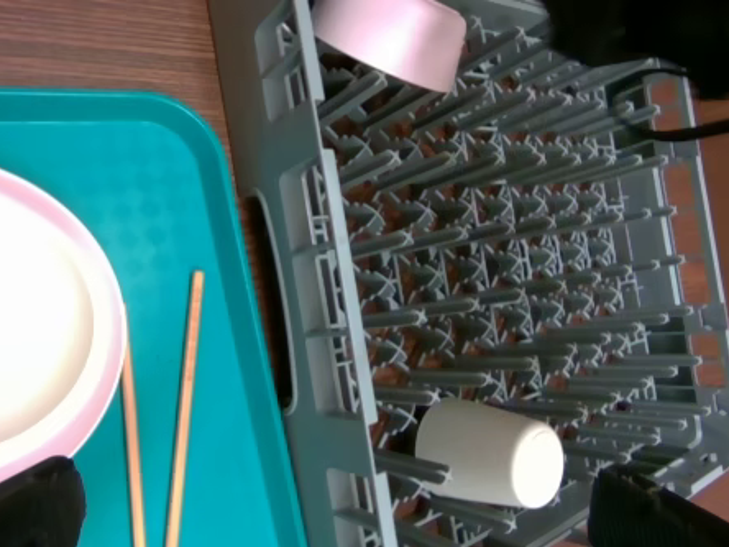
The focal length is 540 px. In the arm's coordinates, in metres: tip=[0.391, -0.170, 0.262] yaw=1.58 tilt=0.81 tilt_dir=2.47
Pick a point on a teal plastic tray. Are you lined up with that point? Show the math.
Teal plastic tray: at (119, 150)
Spot straight below the gripper: (92, 403)
Offset right in the image ≈ 0.007 m
Offset up in the image ≈ 0.158 m
Image right, in the arm's axes = (cos(yaw), sin(yaw)) = (cos(1.58), sin(1.58)) = (-0.009, 1.000)
Image up, in the arm's axes = (-sin(yaw), cos(yaw)) = (-1.000, -0.009)
Move = offset right * image right + offset up * image up = 0.007 * (-0.009, 1.000) + 0.158 * (-1.000, -0.009) = (-0.158, 0.006) m
Target = tip + move = (0.391, -0.170) + (-0.158, 0.006) = (0.233, -0.164) m
Length of the move = sqrt((-0.158)^2 + 0.006^2) = 0.158 m
Lined up (within 0.02 m)? 0.158 >= 0.02, so no
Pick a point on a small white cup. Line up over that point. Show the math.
Small white cup: at (498, 449)
Spot straight below the gripper: (92, 403)
Offset right in the image ≈ 0.238 m
Offset up in the image ≈ -0.030 m
Image right, in the arm's axes = (cos(yaw), sin(yaw)) = (cos(1.58), sin(1.58)) = (-0.009, 1.000)
Image up, in the arm's axes = (-sin(yaw), cos(yaw)) = (-1.000, -0.009)
Move = offset right * image right + offset up * image up = 0.238 * (-0.009, 1.000) + (-0.030) * (-1.000, -0.009) = (0.028, 0.238) m
Target = tip + move = (0.391, -0.170) + (0.028, 0.238) = (0.419, 0.068) m
Length of the move = sqrt(0.028^2 + 0.238^2) = 0.240 m
Lined up already (within 0.02 m)? 0.240 >= 0.02, so no
